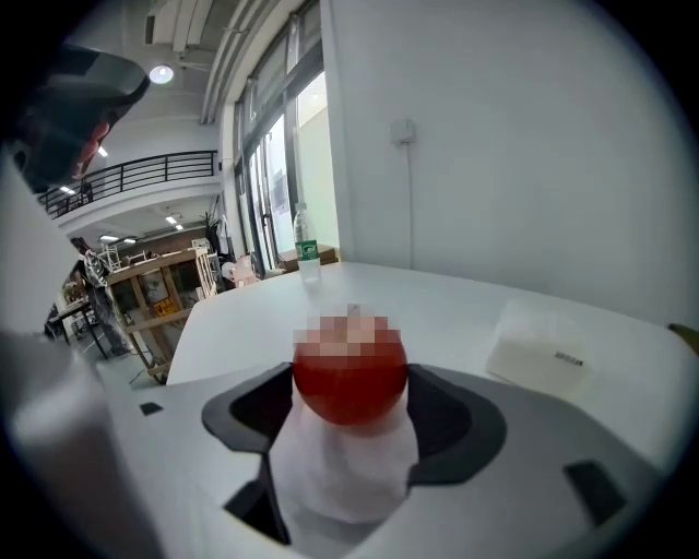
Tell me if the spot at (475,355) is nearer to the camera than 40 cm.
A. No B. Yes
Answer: B
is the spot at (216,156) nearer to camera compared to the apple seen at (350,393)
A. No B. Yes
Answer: A
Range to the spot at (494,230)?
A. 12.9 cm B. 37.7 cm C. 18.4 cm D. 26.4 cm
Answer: B
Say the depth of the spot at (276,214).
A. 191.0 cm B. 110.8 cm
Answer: A
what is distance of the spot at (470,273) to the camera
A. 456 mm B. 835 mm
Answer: A
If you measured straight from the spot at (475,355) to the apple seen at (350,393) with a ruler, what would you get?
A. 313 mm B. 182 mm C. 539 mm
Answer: B
